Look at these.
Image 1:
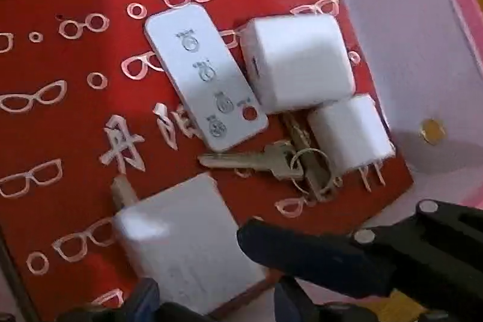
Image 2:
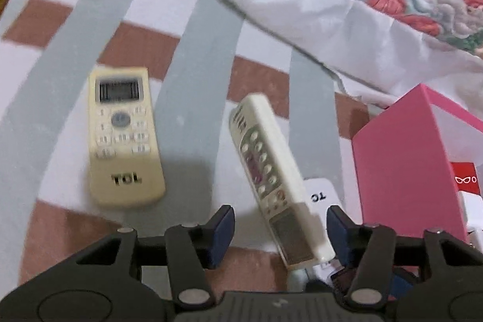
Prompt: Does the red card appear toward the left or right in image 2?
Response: right

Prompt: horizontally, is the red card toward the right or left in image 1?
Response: left

